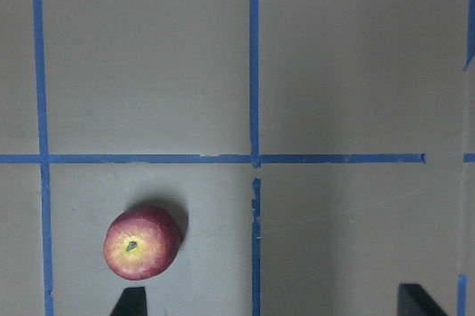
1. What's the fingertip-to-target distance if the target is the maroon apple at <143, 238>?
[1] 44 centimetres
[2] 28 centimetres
2
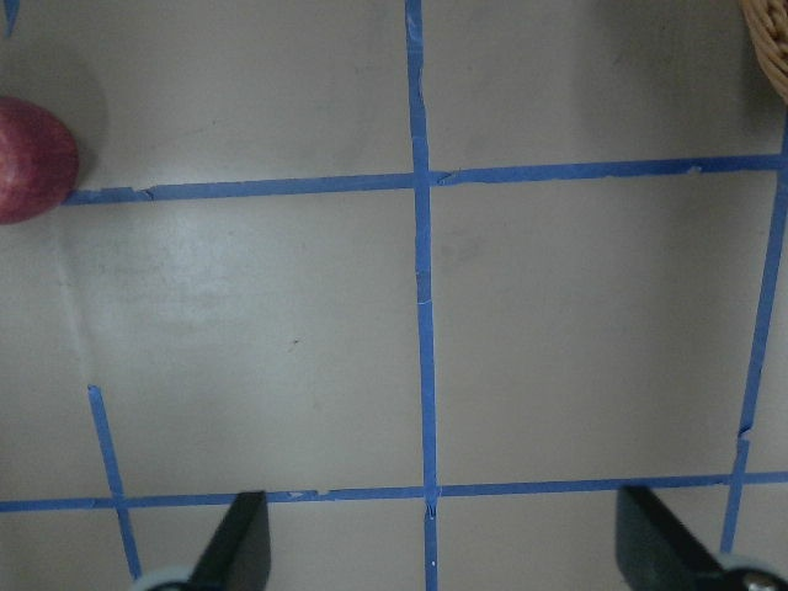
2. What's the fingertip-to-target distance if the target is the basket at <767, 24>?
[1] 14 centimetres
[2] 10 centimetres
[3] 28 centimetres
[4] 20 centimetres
3
